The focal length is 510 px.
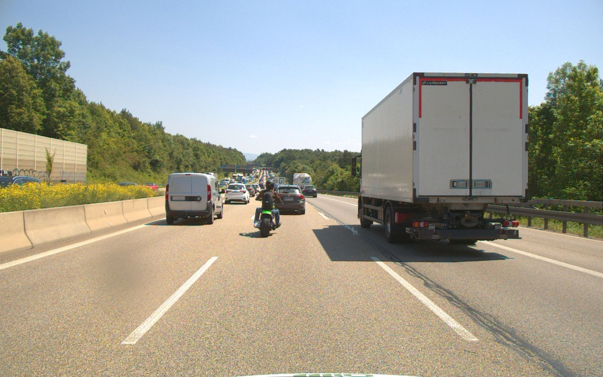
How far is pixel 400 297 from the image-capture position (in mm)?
7080

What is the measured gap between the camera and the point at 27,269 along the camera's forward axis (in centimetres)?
904

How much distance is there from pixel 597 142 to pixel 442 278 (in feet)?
68.1

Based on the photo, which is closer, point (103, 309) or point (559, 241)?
point (103, 309)

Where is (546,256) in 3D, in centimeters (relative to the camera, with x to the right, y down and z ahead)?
(551, 154, 1164)

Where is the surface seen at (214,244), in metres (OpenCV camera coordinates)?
(-2.40, 1.46, 13.21)

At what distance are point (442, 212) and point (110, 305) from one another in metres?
7.97

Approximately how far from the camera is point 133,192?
23.0 meters

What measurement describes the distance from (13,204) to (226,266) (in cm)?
659

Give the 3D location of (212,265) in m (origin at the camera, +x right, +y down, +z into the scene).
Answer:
(-1.79, 1.46, 9.69)

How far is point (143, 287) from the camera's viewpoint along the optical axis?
755 centimetres

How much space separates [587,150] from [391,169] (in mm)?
17962

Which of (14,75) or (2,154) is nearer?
(2,154)

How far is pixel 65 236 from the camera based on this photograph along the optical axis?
43.8ft

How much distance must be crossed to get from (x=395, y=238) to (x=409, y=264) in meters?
3.41

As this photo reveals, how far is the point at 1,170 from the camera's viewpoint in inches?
1850

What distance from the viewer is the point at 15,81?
202 ft

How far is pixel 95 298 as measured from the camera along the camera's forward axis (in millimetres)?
6842

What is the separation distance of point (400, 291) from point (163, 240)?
828 cm

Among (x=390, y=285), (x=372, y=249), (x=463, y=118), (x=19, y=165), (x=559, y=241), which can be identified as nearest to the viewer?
(x=390, y=285)

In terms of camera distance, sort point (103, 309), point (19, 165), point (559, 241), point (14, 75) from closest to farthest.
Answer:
1. point (103, 309)
2. point (559, 241)
3. point (19, 165)
4. point (14, 75)

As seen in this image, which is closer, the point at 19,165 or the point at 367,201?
the point at 367,201

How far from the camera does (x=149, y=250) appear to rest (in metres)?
11.9
